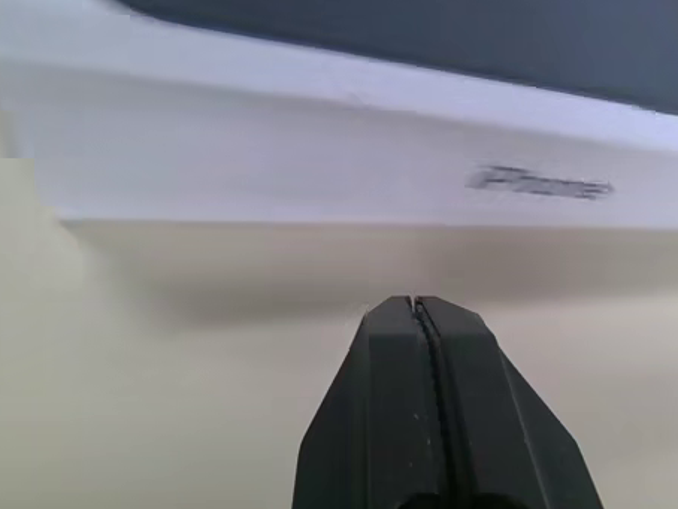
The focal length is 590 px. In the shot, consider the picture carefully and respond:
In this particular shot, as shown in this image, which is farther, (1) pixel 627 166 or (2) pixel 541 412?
(1) pixel 627 166

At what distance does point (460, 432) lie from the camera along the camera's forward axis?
6.2cm

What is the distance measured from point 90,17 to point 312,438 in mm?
59

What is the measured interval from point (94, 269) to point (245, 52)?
0.057 metres

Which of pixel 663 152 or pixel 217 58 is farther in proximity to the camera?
pixel 663 152

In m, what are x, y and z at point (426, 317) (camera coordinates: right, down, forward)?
(0.013, 0.009, 0.084)

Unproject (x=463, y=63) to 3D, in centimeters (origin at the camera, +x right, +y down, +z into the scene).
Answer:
(2.0, -3.0, 9.3)

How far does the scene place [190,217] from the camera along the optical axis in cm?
11.5

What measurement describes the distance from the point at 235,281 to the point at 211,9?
5.4 centimetres

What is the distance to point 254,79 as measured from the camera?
0.258 feet

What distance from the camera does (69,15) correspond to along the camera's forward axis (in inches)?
2.95

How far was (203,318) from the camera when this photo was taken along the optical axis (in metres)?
0.114

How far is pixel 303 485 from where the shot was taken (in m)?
0.062

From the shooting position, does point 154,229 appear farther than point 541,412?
Yes

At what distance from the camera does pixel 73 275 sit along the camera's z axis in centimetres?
11.3

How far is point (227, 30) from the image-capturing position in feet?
0.260

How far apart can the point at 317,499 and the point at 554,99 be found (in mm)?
77

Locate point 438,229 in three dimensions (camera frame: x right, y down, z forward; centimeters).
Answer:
(2.2, -0.5, 12.7)

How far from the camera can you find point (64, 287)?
11.2 centimetres

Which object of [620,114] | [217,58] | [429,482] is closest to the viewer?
[429,482]

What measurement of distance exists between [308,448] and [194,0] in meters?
0.059

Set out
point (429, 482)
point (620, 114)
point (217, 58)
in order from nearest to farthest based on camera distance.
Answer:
point (429, 482) < point (217, 58) < point (620, 114)
